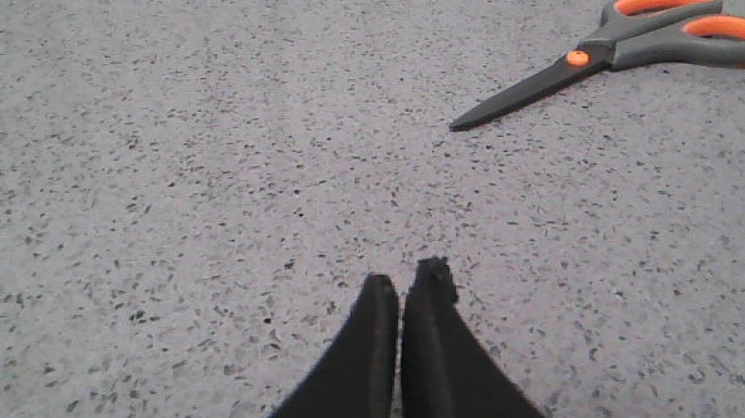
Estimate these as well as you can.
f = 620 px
**In this camera frame, is the scissors at (x=660, y=24) above or below where the gripper is pointing, i.e. should it move up or down?**
up

**can u tell if the scissors at (x=660, y=24) is left or right of gripper**
right

